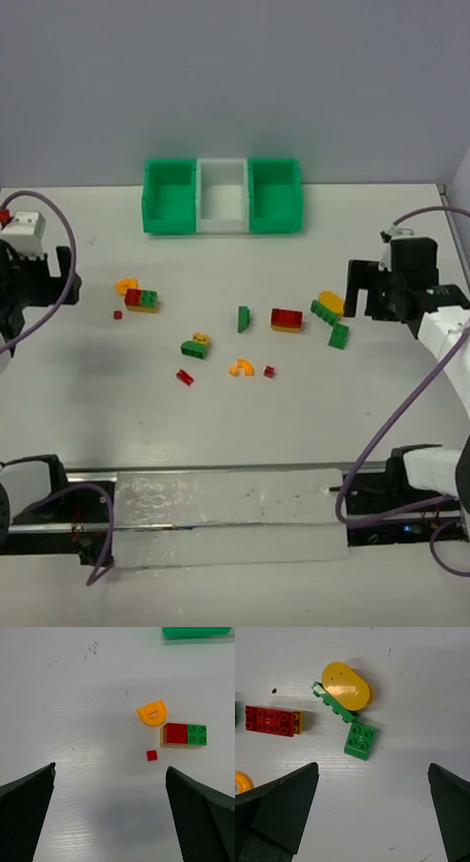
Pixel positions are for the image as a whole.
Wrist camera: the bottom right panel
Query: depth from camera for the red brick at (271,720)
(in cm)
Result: 23.6 cm or so.
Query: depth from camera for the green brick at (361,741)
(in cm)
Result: 24.6 cm or so.
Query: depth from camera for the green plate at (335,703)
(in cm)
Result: 22.9 cm or so.
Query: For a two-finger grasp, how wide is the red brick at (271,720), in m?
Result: It measures about 0.031 m.
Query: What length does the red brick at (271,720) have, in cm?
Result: Somewhere around 6.3 cm.
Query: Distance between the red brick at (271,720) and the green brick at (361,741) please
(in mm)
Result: approx 114 mm
